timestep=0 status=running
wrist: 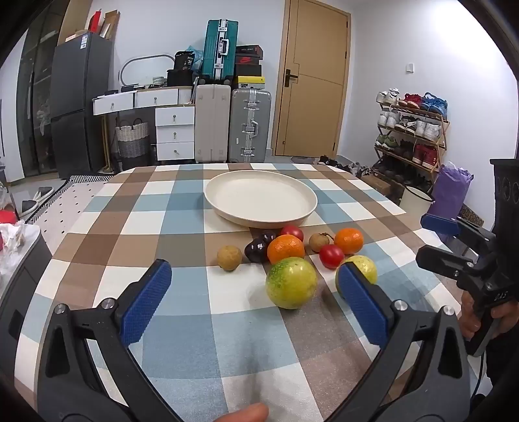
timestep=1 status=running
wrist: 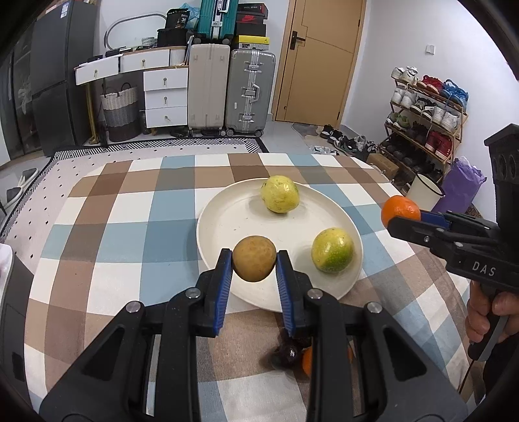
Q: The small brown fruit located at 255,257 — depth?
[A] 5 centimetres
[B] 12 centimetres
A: [B]
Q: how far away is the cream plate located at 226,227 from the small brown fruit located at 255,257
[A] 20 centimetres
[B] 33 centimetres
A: [A]
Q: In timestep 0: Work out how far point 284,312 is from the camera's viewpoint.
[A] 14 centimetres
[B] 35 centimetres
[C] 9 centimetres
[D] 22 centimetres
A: [D]
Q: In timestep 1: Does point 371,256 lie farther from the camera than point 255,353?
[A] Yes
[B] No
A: [A]
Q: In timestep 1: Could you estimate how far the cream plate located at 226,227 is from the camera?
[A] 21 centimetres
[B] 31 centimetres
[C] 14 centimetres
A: [B]
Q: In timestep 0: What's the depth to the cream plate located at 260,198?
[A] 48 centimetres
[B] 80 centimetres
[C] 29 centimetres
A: [A]
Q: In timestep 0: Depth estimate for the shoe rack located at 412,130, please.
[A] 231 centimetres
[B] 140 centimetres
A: [B]
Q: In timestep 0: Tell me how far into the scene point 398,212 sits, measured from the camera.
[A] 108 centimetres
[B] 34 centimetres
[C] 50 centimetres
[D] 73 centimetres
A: [C]
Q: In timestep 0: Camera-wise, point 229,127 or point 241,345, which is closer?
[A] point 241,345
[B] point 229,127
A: [A]
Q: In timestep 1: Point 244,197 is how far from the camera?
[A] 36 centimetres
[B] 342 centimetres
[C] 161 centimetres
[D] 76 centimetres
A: [A]
